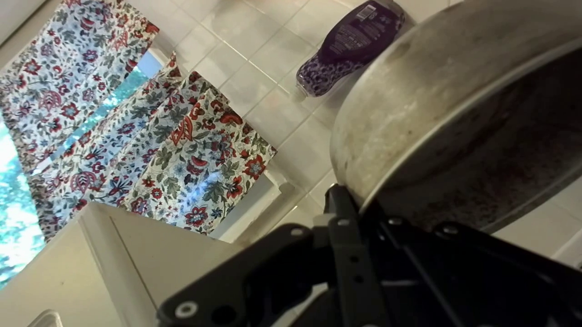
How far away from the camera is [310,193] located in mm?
573

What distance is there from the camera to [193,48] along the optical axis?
0.814m

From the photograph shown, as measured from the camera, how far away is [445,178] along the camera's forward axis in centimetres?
22.2

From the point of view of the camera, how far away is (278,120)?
2.147 ft

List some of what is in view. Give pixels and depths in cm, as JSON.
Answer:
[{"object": "worn metal pot", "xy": [408, 114], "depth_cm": 11.9}]

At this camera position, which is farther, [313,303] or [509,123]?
[509,123]

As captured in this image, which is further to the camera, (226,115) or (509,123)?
(226,115)

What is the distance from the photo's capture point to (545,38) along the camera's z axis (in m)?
0.098

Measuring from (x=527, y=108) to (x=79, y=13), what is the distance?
1049 mm

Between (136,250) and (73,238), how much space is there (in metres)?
0.051

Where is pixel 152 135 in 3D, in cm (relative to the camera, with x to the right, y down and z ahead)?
(-27.1, -5.8, 64.0)

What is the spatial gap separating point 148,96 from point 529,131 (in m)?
0.667

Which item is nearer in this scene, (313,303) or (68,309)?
(313,303)

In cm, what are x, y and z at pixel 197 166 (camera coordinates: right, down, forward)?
(-17.0, 0.1, 58.9)

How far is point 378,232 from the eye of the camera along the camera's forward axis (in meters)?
0.131

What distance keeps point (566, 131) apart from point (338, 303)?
0.172 metres

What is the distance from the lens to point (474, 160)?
21.4 centimetres

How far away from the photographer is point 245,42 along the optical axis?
760 mm
